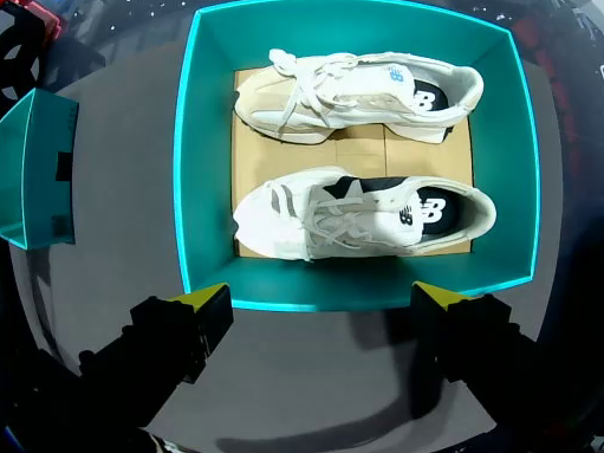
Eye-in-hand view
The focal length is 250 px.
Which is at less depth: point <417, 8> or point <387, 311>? Point <417, 8>
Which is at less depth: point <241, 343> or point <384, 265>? Point <384, 265>
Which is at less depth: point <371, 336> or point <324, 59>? Point <324, 59>
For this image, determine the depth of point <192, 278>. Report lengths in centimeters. 21.7 centimeters
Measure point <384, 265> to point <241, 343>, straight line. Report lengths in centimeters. 25.9 centimeters
